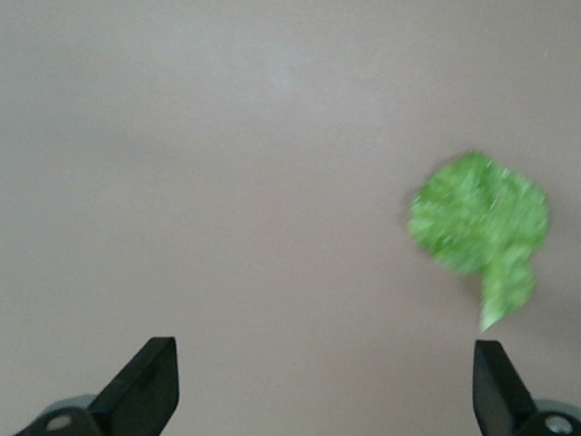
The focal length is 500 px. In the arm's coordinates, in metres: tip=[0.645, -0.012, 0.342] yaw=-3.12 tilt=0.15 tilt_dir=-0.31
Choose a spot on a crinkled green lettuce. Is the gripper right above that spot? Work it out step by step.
Crinkled green lettuce: at (477, 214)
Where the gripper would land: (396, 226)
Gap right in the picture ~ 0.079 m
Gap up in the picture ~ 0.012 m
Picture right, in the arm's axes = (cos(yaw), sin(yaw)) = (cos(-3.12), sin(-3.12)) = (-1.000, -0.022)
Picture up, in the arm's axes = (-sin(yaw), cos(yaw)) = (0.022, -1.000)
Move = gap right * picture right + gap up * picture up = 0.079 * (-1.000, -0.022) + 0.012 * (0.022, -1.000) = (-0.079, -0.014) m
Target = tip + move = (0.645, -0.012) + (-0.079, -0.014) = (0.566, -0.026) m
Length of the move = sqrt((-0.079)**2 + (-0.014)**2) = 0.080 m
Lined up (within 0.02 m)? 0.080 >= 0.02, so no
